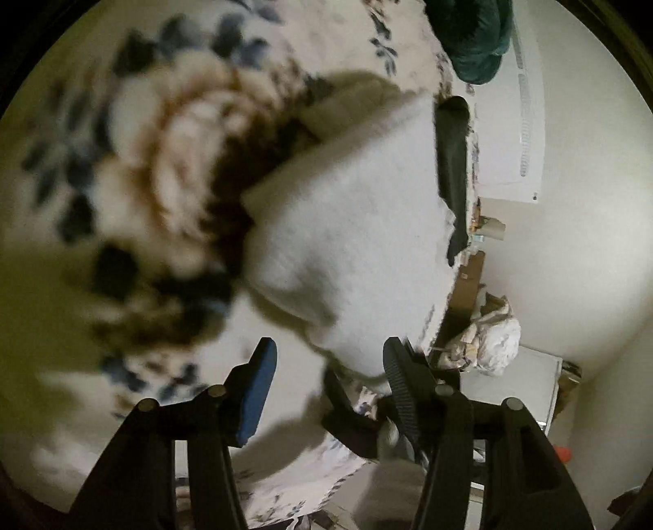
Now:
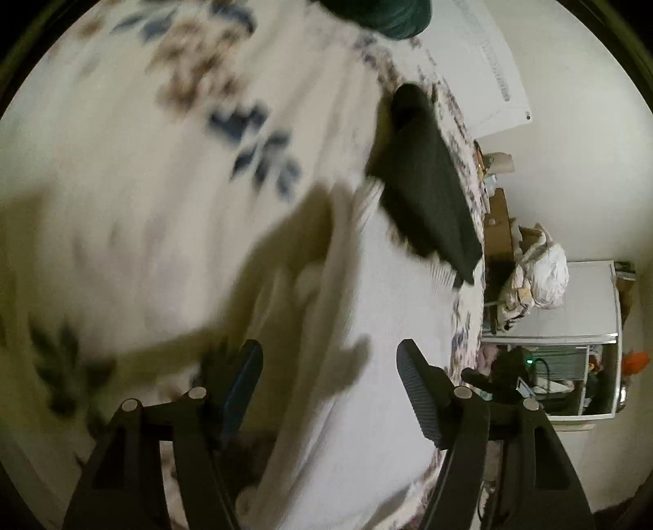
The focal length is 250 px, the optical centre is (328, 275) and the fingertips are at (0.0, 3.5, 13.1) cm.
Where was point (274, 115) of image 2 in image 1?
[393, 43]
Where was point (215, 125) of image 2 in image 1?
[372, 19]
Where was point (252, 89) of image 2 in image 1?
[389, 24]
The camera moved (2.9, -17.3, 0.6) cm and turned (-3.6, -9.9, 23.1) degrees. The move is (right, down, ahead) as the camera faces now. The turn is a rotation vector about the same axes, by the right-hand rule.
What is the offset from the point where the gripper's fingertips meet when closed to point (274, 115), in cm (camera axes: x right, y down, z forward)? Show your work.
Match in image 1: (393, 43)
Lens distortion: too large to triangulate
Depth ≈ 15.0 cm
Right of the camera ≈ -3.9 cm
Down from the camera ≈ -11.6 cm
From the fingertips = (right, down, depth) - fingertips = (-3.9, -11.6, 15.0) - (0.0, 3.5, 13.1) = (-3.9, -15.1, 1.9) cm
If I closed now, would that point be between the fingertips? no
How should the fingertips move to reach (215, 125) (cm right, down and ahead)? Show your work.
Match in image 1: (372, 19)
Lens distortion: too large to triangulate
Depth ≈ 11.8 cm
Right of the camera ≈ -6.7 cm
Down from the camera ≈ -9.0 cm
From the fingertips = (right, down, depth) - fingertips = (-6.7, -9.0, 11.8) - (0.0, 3.5, 13.1) = (-6.7, -12.5, -1.3) cm
If I closed now, would that point be between the fingertips? no
